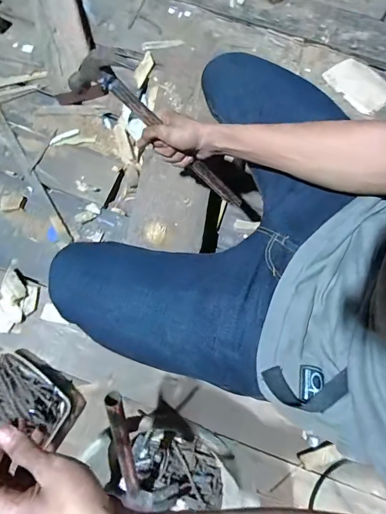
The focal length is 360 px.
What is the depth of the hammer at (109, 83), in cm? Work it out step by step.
Edges: (68, 78), (241, 200)
Real size parallel to the image plane: about 31.4 cm
Size in the image = sqrt((241 - 68)^2 + (200 - 78)^2) = 212 px
Depth = focal length * real size / size in the image = 360 * 31.4 / 212 = 53.3 cm
